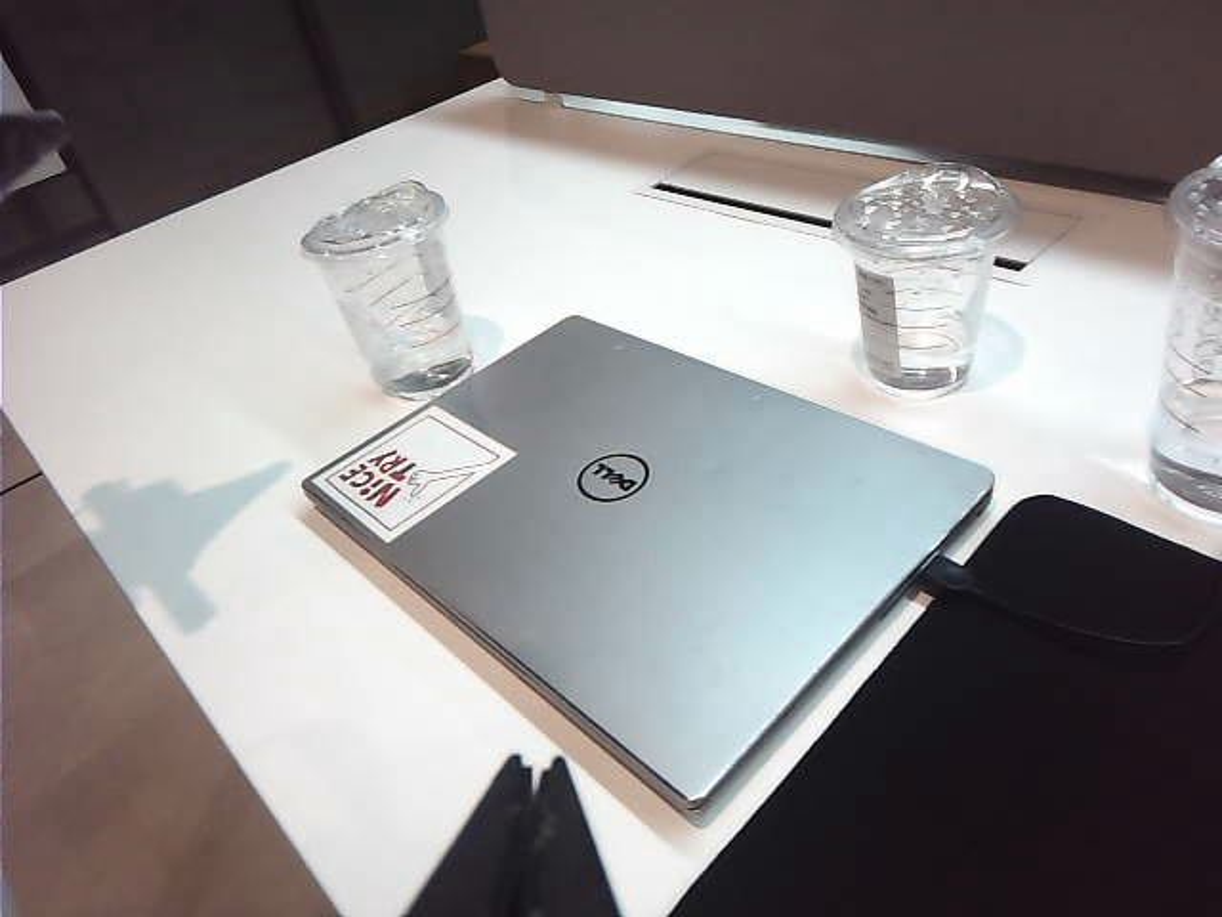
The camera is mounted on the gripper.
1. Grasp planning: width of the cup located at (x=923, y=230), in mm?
The cup located at (x=923, y=230): about 79mm.
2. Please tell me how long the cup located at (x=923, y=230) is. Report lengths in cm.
Maybe 12.6cm.
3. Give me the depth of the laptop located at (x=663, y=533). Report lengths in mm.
436mm.
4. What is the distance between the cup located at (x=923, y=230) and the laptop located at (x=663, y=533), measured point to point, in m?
It's about 0.209m.
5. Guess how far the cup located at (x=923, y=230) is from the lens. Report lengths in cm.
I'd say 45.6cm.
